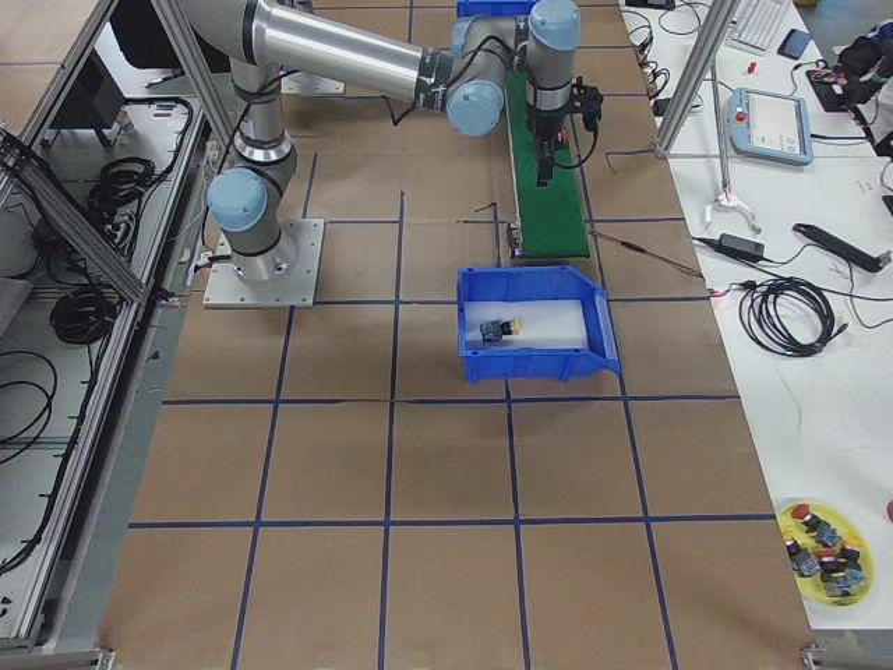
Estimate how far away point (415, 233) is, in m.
1.280
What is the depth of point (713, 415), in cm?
103.4
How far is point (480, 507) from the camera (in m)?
0.956
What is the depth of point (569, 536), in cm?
93.0
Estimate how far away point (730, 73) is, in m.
1.698
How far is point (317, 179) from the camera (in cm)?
137.1
